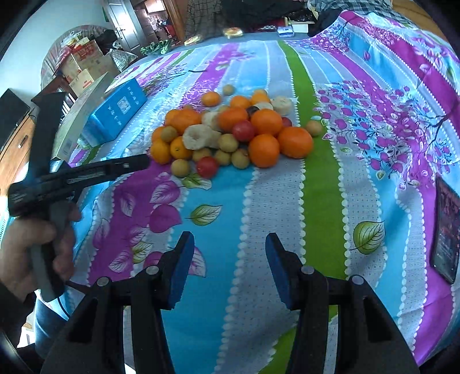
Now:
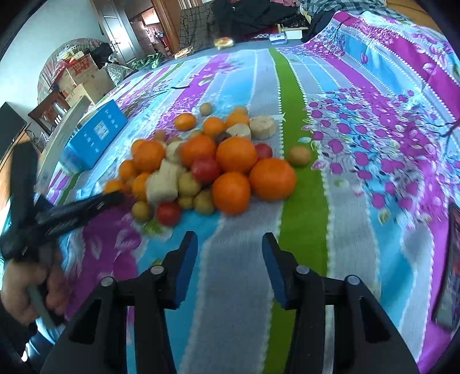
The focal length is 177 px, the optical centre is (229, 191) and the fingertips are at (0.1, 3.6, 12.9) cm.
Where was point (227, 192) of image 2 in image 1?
[263, 148]
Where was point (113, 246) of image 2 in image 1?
[148, 201]
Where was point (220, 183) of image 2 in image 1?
[256, 142]
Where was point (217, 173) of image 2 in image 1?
[253, 134]
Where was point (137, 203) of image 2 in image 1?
[176, 160]
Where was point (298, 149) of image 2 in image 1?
[312, 123]
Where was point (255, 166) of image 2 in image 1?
[281, 132]
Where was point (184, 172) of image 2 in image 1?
[220, 135]
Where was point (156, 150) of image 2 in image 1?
[195, 117]
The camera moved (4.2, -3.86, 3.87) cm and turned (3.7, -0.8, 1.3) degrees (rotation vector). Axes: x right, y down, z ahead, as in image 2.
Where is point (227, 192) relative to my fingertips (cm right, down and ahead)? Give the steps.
Match in image 1: (263, 148)
Lens distortion: small
With the camera's turn undone = (263, 148) rotated by (-3.7, 0.8, -1.3) degrees = (264, 159)
Parallax in x = 264 − 227 = 37 px
Pixels from centre = 264 − 229 = 35 px
Depth = (focal length × move right − pixels from centre × move ahead) ÷ parallax = (177 × 4.2 − 35 × 3.87) ÷ 37 = (743.4 − 135.45) ÷ 37 = 607.95 ÷ 37 = 16.4 cm
Right of the camera = (x − centre x) × depth ÷ focal length = (227 − 229) × 16.4 ÷ 177 = -0.2 cm
Down from the camera = (y − centre y) × depth ÷ focal length = (192 − 191) × 16.4 ÷ 177 = 0.1 cm
Offset = (right, down, depth) − fingertips = (-0.2, 0.1, 16.4) − (0.1, 3.6, 12.9) = (-0.3, -3.5, 3.5) cm
Between the fingers? no
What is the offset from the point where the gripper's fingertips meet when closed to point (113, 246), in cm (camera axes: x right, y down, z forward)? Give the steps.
Match in image 1: (148, 201)
Lens distortion: too large to triangulate
Depth by eye ≈ 18.0 cm
Right of the camera ≈ -14.6 cm
Down from the camera ≈ 6.9 cm
Offset = (right, down, depth) − fingertips = (-14.6, 6.9, 18.0) − (0.1, 3.6, 12.9) = (-14.7, 3.3, 5.1) cm
Between the fingers? no
